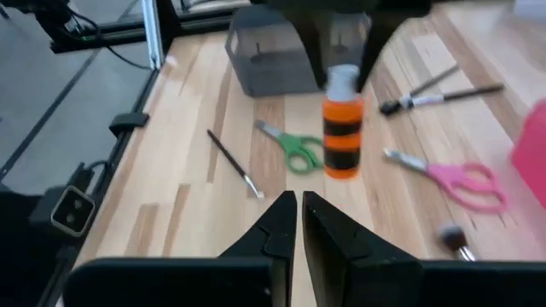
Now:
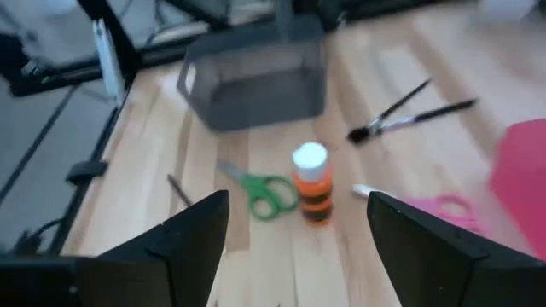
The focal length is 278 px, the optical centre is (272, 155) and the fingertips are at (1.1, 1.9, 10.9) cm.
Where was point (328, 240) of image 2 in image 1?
[357, 191]
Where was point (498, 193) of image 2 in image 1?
[519, 167]
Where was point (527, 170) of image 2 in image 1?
out of view
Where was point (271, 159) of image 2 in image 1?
[306, 123]
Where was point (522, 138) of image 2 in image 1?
out of view
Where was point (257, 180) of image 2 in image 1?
[293, 139]
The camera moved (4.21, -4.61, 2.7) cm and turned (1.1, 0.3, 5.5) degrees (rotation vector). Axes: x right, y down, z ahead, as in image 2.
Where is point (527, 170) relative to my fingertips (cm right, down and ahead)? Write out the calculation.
In image 1: out of view, so can't triangulate
Depth ≈ 21.8 cm
Right of the camera ≈ 20.2 cm
Down from the camera ≈ 1.2 cm
From the fingertips = (right, down, depth) - fingertips = (20.2, 1.2, 21.8) - (1.1, 1.9, 10.9) = (19.1, -0.7, 10.9) cm
Would closing now pinch that exact spot? no
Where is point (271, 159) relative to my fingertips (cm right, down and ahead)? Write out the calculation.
In image 1: (306, 123)
Lens distortion: small
Without the rotation = (306, 123) rotated by (-1.1, -0.3, -5.5) degrees = (301, 125)
Disparity in y = 125 - 159 = -34 px
Pixels from centre = 125 - 155 = -30 px
Depth = (focal length × move down - pixels from centre × move ahead) / disparity = (278 × (-4.61) - (-30) × 2.7) / (-34) = (-1281.58 - (-81)) / (-34) = -1200.58 / (-34) = 35.3 cm
Right of the camera = (x - centre x) × depth / focal length = (271 - 272) × 35.3 / 278 = -0.1 cm
Down from the camera = (y - centre y) × depth / focal length = (159 - 155) × 35.3 / 278 = 0.5 cm
From the fingertips = (right, down, depth) - fingertips = (-0.1, 0.5, 35.3) - (1.1, 1.9, 10.9) = (-1.2, -1.4, 24.4) cm
Would closing now pinch that exact spot? no
